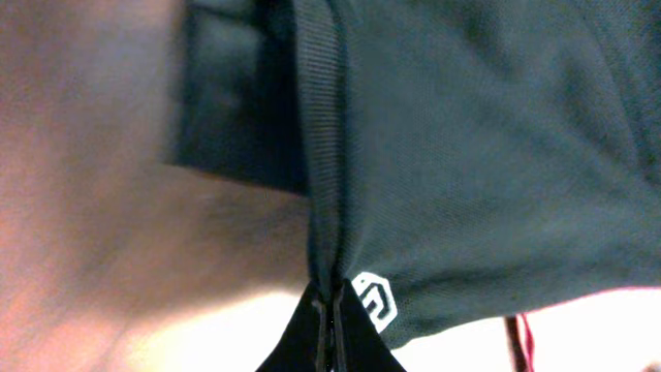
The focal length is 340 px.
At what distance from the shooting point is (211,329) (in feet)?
0.391

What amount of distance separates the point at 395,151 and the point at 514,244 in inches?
2.71

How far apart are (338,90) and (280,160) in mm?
32

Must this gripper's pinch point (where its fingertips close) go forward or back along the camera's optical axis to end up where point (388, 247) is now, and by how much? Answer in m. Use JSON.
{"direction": "forward", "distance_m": 0.031}

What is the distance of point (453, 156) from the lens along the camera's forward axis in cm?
13.7

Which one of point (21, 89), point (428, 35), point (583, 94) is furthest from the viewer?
point (583, 94)

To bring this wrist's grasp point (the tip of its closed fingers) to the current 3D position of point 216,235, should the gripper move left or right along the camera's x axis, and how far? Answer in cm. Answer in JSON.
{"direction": "left", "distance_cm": 3.8}

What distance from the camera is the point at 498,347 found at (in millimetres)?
143

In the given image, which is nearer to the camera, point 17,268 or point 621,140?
point 17,268

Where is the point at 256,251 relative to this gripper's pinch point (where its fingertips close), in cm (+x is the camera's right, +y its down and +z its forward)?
(-2.5, -1.1, 2.4)

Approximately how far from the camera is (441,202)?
13.4cm

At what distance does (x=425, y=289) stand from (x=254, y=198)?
0.076 meters

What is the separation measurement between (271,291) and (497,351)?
3.99 inches

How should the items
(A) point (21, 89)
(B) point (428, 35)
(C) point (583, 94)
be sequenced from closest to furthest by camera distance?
(A) point (21, 89) → (B) point (428, 35) → (C) point (583, 94)

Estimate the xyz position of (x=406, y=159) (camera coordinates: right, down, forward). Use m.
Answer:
(0.030, -0.010, 0.129)

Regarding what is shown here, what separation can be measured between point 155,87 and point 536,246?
164 mm

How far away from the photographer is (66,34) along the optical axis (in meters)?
0.102

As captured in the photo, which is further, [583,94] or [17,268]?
[583,94]

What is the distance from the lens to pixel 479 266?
13.9 cm

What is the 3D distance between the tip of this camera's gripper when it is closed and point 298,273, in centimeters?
2.9

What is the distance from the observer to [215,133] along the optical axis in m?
0.112

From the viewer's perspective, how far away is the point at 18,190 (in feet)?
0.342

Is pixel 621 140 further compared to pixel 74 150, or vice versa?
pixel 621 140

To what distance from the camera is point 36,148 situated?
0.104 m

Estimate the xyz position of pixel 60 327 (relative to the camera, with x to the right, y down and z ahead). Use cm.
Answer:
(-8.9, 4.8, 11.1)

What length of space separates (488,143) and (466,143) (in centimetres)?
1.1

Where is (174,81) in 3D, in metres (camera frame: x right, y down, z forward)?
(-0.050, -0.033, 0.108)
